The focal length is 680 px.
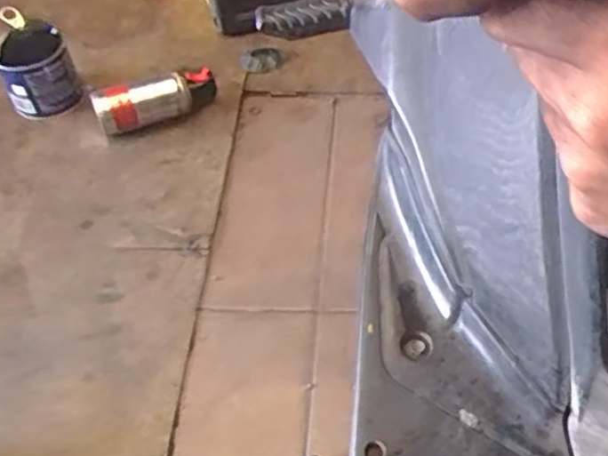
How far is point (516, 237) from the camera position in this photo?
35.9cm

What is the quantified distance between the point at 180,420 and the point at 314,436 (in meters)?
0.15

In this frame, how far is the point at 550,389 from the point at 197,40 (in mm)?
1001

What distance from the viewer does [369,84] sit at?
3.615ft

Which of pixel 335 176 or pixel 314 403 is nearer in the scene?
pixel 314 403

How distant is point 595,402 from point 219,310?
553 millimetres

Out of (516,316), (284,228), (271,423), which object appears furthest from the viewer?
(284,228)

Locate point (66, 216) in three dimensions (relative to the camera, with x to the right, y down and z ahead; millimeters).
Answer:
(-325, -15, 1011)

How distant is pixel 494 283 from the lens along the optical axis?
1.292ft

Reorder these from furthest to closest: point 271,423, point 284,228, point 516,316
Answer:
point 284,228, point 271,423, point 516,316

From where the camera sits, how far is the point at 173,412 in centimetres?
78.2

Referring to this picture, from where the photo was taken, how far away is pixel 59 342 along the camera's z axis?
862mm

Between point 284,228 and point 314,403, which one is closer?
point 314,403

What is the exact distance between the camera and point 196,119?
3.520ft

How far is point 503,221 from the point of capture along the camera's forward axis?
365 mm

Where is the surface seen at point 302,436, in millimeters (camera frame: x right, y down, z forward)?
(1, 227, 747)

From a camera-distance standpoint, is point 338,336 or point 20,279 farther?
point 20,279

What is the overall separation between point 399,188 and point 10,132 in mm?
885

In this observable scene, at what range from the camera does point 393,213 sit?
1.578ft

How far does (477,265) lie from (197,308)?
522mm

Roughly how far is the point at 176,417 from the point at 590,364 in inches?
21.03

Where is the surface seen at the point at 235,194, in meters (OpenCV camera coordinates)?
(-0.091, -0.046, 0.972)

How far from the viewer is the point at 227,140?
1035 mm
